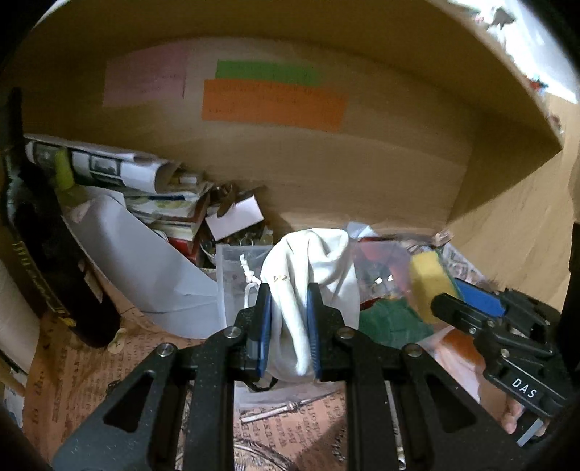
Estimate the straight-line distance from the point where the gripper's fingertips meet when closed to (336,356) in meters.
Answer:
0.062

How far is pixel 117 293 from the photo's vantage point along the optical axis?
166mm

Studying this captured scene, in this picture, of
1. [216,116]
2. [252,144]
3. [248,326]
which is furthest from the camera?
[252,144]

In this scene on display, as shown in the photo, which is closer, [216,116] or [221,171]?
[216,116]

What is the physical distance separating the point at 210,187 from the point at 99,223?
6.14 inches

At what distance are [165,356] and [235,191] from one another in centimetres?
24.9

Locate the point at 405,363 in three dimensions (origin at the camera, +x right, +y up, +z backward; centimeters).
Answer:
(4.1, -4.6, -6.1)

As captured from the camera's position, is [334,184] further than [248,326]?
Yes

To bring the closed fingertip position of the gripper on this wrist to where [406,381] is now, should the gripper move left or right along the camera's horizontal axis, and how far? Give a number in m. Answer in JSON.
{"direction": "right", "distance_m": 0.040}

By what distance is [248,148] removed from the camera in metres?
0.305

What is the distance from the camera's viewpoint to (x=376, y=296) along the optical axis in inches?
12.23

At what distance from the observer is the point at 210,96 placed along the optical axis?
0.249m

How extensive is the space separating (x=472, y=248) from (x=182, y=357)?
0.519 m

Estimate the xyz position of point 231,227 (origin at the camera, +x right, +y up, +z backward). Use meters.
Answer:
(-0.078, 0.010, -0.287)

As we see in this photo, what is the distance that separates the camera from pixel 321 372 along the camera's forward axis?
67mm

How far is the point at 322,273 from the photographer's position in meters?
0.121

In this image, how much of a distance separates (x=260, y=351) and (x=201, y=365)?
23 millimetres

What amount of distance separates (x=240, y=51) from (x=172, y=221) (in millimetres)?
238

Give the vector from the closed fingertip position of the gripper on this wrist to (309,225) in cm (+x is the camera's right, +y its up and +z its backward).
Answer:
(3.5, 5.0, -26.9)

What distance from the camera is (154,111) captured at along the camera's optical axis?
24.1 cm

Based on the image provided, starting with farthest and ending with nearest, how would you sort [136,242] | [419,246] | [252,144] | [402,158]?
1. [419,246]
2. [402,158]
3. [252,144]
4. [136,242]

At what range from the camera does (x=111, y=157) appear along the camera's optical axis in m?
0.156

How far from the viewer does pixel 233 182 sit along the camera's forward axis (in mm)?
303

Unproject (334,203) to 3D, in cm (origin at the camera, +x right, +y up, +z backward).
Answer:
(7.7, 5.4, -38.0)

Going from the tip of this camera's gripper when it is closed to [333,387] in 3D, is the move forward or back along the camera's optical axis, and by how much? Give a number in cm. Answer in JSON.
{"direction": "forward", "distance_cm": 5.7}

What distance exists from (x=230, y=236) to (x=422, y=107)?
37.9 cm
